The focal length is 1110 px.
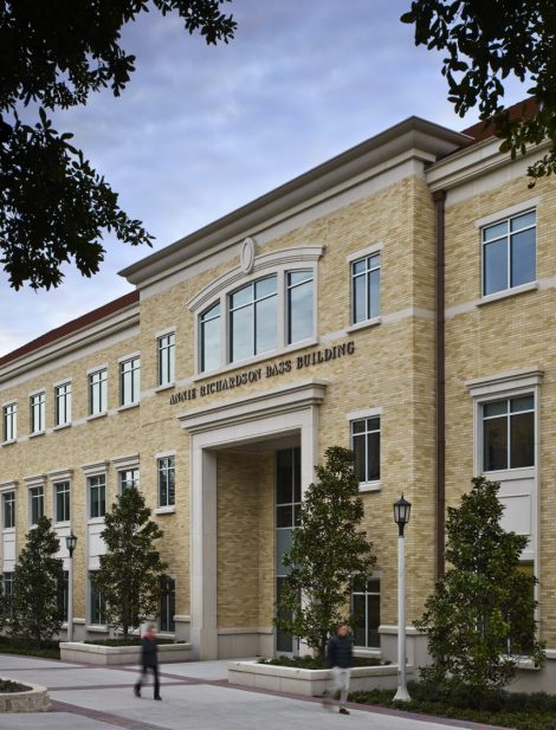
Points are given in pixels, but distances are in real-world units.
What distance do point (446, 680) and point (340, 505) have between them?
5345mm

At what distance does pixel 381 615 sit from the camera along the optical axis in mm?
25188

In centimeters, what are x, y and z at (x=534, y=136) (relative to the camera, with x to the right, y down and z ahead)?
(235, -210, 1023)

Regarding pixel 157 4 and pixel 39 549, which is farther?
pixel 39 549

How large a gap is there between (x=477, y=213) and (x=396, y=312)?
2905 mm

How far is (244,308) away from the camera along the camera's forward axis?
3189cm

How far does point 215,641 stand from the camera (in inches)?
1271

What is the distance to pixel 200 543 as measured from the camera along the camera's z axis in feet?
107

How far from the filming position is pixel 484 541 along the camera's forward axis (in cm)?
2070

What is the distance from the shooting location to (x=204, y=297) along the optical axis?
1328 inches

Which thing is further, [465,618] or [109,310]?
[109,310]

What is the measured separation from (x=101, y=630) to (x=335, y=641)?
21.1 m

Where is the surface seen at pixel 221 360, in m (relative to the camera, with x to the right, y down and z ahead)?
(-1.63, -0.14, 32.38)

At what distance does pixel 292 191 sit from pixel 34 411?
23183 millimetres

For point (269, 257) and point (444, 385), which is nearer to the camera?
point (444, 385)

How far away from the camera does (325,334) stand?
2812cm

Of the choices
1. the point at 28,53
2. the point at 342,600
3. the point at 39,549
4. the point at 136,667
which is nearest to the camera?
the point at 28,53

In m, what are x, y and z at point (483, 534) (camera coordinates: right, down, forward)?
(3.85, 3.18, 20.92)

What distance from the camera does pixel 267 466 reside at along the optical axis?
3325cm

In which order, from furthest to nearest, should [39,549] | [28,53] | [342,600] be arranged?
[39,549] → [342,600] → [28,53]

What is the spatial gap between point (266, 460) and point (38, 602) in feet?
38.6

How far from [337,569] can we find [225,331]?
9985mm

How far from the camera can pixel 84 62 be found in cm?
1230
